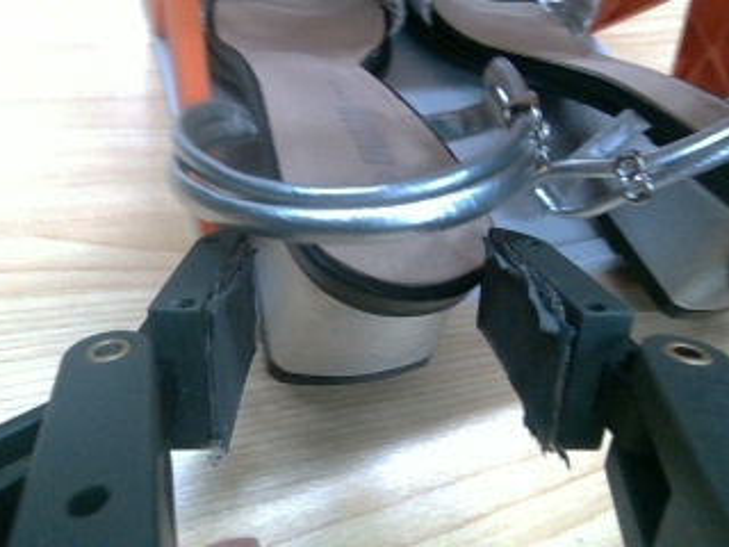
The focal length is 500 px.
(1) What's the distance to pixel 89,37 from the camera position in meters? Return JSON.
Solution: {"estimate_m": 0.206}
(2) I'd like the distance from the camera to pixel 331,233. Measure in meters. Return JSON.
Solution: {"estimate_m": 0.086}
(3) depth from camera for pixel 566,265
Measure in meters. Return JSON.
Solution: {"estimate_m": 0.092}
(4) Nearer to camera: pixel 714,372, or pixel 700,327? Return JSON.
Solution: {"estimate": "pixel 714,372"}
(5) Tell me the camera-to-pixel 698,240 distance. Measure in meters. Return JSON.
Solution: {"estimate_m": 0.175}
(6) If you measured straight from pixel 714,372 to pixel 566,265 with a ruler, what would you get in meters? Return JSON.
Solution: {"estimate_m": 0.029}
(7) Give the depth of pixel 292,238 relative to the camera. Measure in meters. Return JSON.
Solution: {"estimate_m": 0.087}
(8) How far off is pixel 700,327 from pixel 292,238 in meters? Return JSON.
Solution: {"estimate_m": 0.193}
